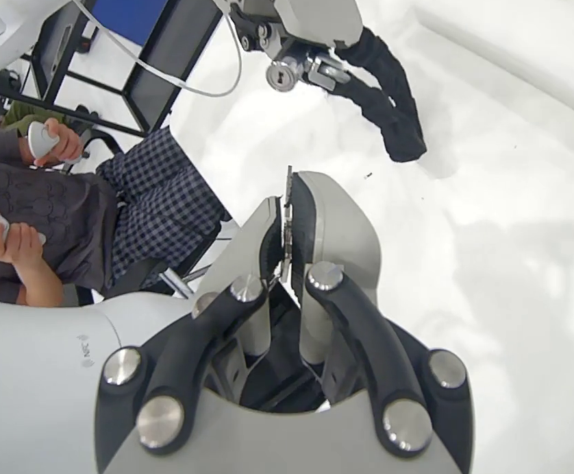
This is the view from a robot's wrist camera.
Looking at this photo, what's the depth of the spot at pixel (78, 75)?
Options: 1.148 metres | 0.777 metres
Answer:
1.148 metres
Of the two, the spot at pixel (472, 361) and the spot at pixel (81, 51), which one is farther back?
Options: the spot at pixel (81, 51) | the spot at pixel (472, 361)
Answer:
the spot at pixel (81, 51)
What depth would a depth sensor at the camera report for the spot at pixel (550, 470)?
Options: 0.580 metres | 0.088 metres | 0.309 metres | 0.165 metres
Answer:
0.309 metres
